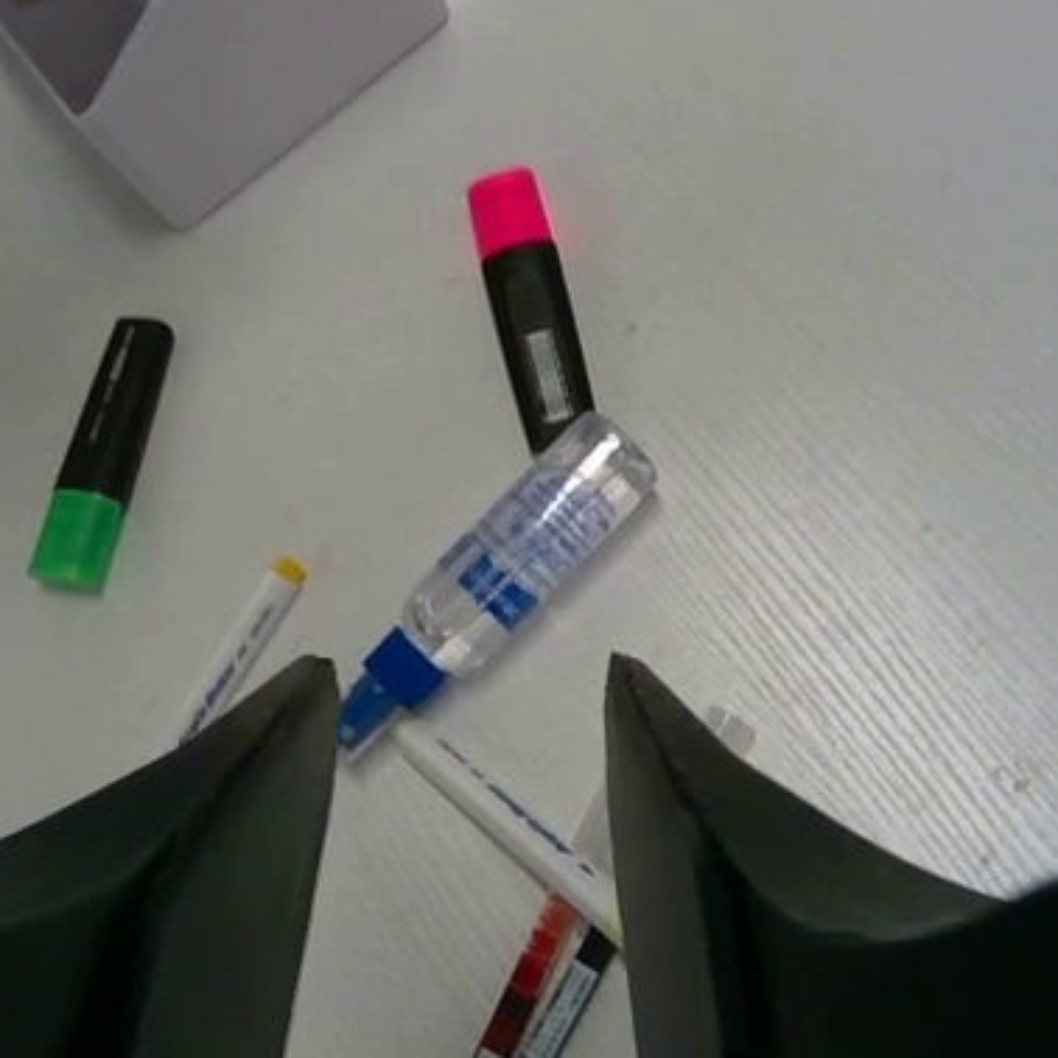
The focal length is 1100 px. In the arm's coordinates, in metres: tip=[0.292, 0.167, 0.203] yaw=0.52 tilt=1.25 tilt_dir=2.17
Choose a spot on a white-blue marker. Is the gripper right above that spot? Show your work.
White-blue marker: at (499, 810)
Going straight down, the gripper lands at: (637, 835)
Error right in the image: about -0.039 m
Error up in the image: about 0.006 m
Image right, in the arm's axes = (cos(yaw), sin(yaw)) = (cos(0.52), sin(0.52)) = (0.868, 0.497)
Image up, in the arm's axes = (-sin(yaw), cos(yaw)) = (-0.497, 0.868)
Move = error right * image right + error up * image up = -0.039 * (0.868, 0.497) + 0.006 * (-0.497, 0.868) = (-0.037, -0.014) m
Goal = tip + move = (0.292, 0.167) + (-0.037, -0.014) = (0.255, 0.153) m
Distance to move = sqrt((-0.037)^2 + (-0.014)^2) = 0.040 m
Lined up (within 0.02 m)? 0.040 >= 0.02, so no
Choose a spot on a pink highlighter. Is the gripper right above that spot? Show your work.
Pink highlighter: at (524, 323)
Going straight down, the gripper lands at: (637, 835)
Error right in the image: about -0.030 m
Error up in the image: about 0.166 m
Image right, in the arm's axes = (cos(yaw), sin(yaw)) = (cos(0.52), sin(0.52)) = (0.868, 0.497)
Image up, in the arm's axes = (-sin(yaw), cos(yaw)) = (-0.497, 0.868)
Move = error right * image right + error up * image up = -0.030 * (0.868, 0.497) + 0.166 * (-0.497, 0.868) = (-0.109, 0.129) m
Goal = tip + move = (0.292, 0.167) + (-0.109, 0.129) = (0.183, 0.296) m
Distance to move = sqrt((-0.109)^2 + 0.129^2) = 0.169 m
Lined up (within 0.02 m)? 0.169 >= 0.02, so no
